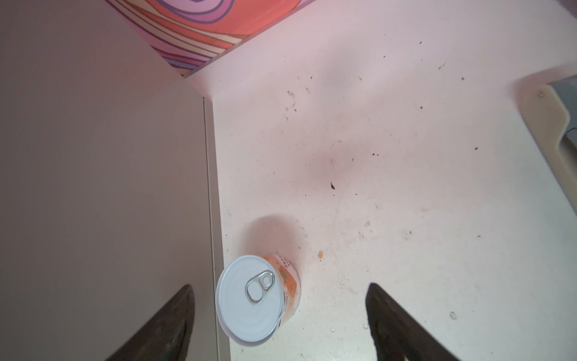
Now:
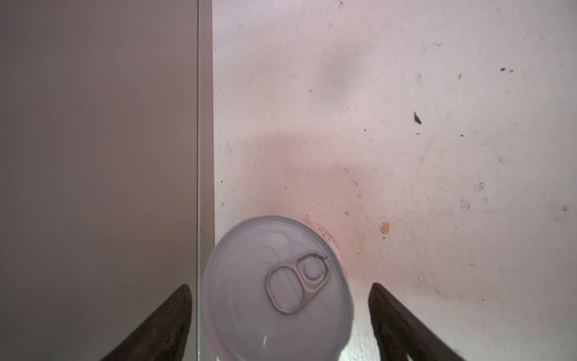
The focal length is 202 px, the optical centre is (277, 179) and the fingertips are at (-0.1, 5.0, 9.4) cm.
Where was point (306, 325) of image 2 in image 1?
[264, 307]
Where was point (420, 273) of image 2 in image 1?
[341, 280]
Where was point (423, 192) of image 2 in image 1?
[339, 230]
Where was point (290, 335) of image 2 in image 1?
[257, 312]
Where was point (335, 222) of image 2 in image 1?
[293, 253]
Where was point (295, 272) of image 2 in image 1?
[259, 281]
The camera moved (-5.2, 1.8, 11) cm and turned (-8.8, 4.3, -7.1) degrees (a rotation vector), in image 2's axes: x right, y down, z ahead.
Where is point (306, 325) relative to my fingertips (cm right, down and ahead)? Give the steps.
Match in image 1: (264, 307)
Lens distortion: small
Corrected for the turn = (264, 307) rotated by (8.8, -4.3, 7.1) degrees = (237, 265)
Disparity in x = 237 - 306 = -69 px
Pixels from centre = 237 - 277 = -40 px
Depth = (focal length * move right - pixels from centre * move ahead) / disparity = (202 * (-5.2) - (-40) * 11) / (-69) = (-1050.4 - (-440)) / (-69) = -610.4 / (-69) = 8.8 cm
Right of the camera ≈ 1.3 cm
Down from the camera ≈ 6.0 cm
Offset = (right, down, depth) - fingertips = (1.3, 6.0, 8.8) - (-0.1, 5.0, 9.4) = (1.4, 1.0, -0.6) cm
Is that point where the fingertips would close? yes
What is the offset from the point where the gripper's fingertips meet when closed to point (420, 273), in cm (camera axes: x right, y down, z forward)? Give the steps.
Match in image 1: (341, 280)
Lens distortion: small
Corrected for the turn = (341, 280) rotated by (8.8, -4.3, 7.1) degrees = (311, 248)
Disparity in x = 311 - 420 = -109 px
Pixels from centre = 311 - 277 = 34 px
Depth = (focal length * move right - pixels from centre * move ahead) / disparity = (202 * (-5.2) - 34 * 11) / (-109) = (-1050.4 - 374) / (-109) = -1424.4 / (-109) = 13.1 cm
Right of the camera ≈ 9.4 cm
Down from the camera ≈ 5.7 cm
Offset = (right, down, depth) - fingertips = (9.4, 5.7, 13.1) - (-0.1, 5.0, 9.4) = (9.5, 0.7, 3.7) cm
Is that point where the fingertips would close? no
